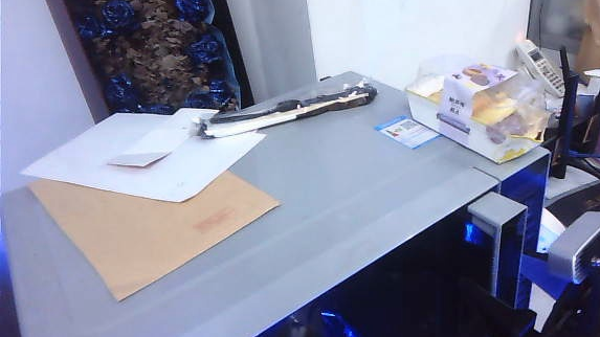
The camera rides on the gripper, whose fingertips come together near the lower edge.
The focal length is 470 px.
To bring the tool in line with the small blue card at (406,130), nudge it right.
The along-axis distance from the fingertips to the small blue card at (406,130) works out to 39.4 cm.
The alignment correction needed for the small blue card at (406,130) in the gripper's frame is 7.4 cm right and 16.0 cm down.
